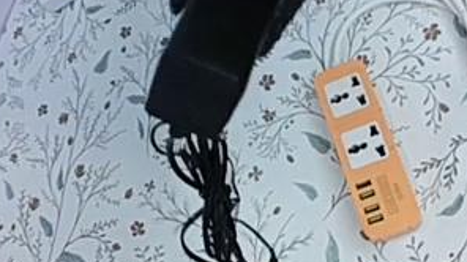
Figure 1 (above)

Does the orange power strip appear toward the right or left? right
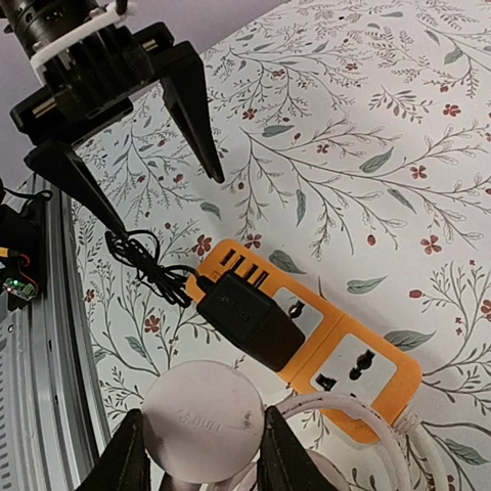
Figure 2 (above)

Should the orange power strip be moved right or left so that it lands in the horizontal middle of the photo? left
